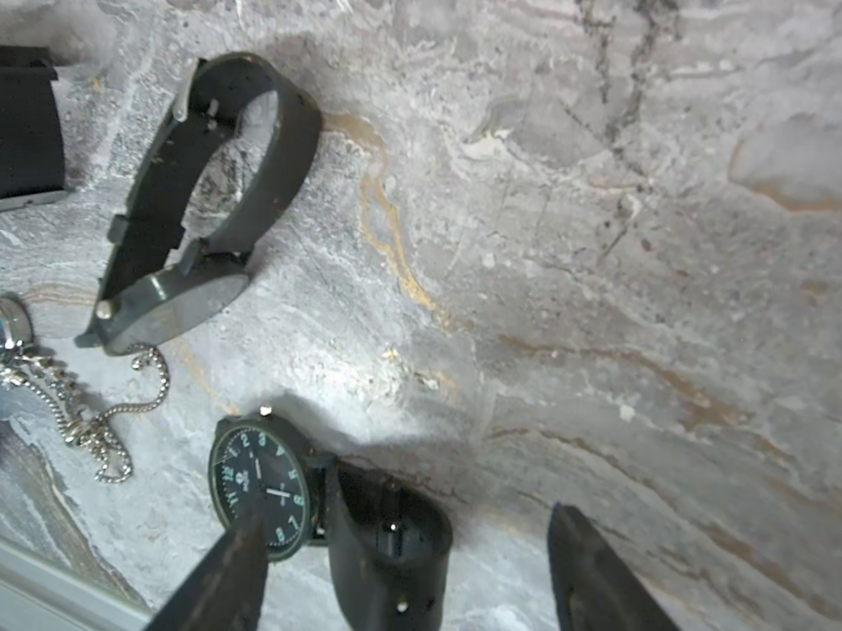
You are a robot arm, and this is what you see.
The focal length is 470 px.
Seen from my wrist camera, is the chunky black watch at (x=154, y=299) above or below my line, and how far? -> 3.0 centimetres up
How far should I advance the hand so its fingertips are level with the chunky black watch at (x=154, y=299)? -> Approx. 3.7 centimetres
Left or right: which way must the jaws travel to line up with the chunky black watch at (x=154, y=299)? -> Left
